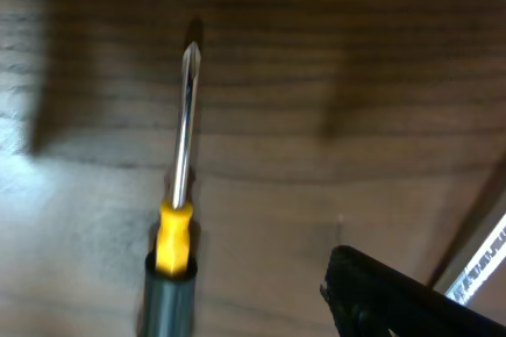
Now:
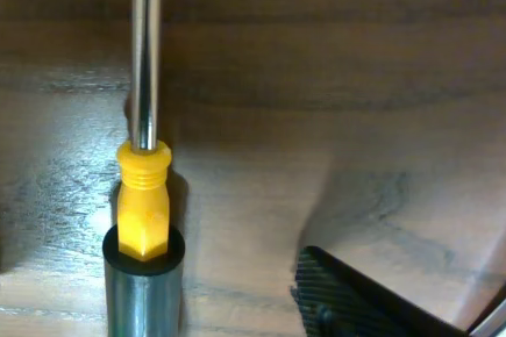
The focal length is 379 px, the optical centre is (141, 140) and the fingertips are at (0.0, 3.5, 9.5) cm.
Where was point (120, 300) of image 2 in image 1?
[154, 300]
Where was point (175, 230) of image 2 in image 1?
[192, 257]
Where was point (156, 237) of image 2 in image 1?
[181, 260]
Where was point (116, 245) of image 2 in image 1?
[154, 264]
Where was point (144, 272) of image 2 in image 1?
[172, 282]
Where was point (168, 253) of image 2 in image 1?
[187, 272]
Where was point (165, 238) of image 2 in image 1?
[186, 262]
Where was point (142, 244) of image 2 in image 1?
[171, 264]
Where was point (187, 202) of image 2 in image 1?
[202, 243]
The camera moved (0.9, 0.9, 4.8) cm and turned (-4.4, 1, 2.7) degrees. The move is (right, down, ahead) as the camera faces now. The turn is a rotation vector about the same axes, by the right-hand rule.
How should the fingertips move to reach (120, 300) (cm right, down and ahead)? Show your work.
Same point in image 1: (154, 300)
Lens distortion: small
With the camera's turn undone = (154, 300) rotated by (4.4, -1, -2.7) degrees = (154, 266)
Shift in x = 154 - 120 = 34 px
Pixels from centre = 154 - 141 = 13 px
Depth = (focal length * move right - pixels from centre * move ahead) / shift = (379 * 0.9 - 13 * 4.8) / 34 = (341.1 - 62.4) / 34 = 278.7 / 34 = 8.2 cm
Right of the camera = (x - centre x) * depth / focal length = (120 - 141) * 8.2 / 379 = -0.5 cm
Down from the camera = (y - centre y) * depth / focal length = (300 - 140) * 8.2 / 379 = 3.5 cm
Offset = (right, down, depth) - fingertips = (-0.5, 3.5, 8.2) - (0.0, 3.5, 9.5) = (-0.5, 0.0, -1.3) cm
Would the fingertips close on that exact spot? yes
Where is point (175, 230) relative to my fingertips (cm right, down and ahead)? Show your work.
Same point in image 1: (192, 257)
Lens distortion: small
With the camera's turn undone = (192, 257) rotated by (4.4, -1, -2.7) degrees = (189, 223)
Shift in x = 189 - 175 = 14 px
Pixels from centre = 189 - 141 = 48 px
Depth = (focal length * move right - pixels from centre * move ahead) / shift = (379 * 0.9 - 48 * 4.8) / 14 = (341.1 - 230.4) / 14 = 110.7 / 14 = 7.9 cm
Right of the camera = (x - centre x) * depth / focal length = (175 - 141) * 7.9 / 379 = 0.7 cm
Down from the camera = (y - centre y) * depth / focal length = (230 - 140) * 7.9 / 379 = 1.9 cm
Offset = (right, down, depth) - fingertips = (0.7, 1.9, 7.9) - (0.0, 3.5, 9.5) = (0.7, -1.6, -1.6) cm
Would the fingertips close on that exact spot? no
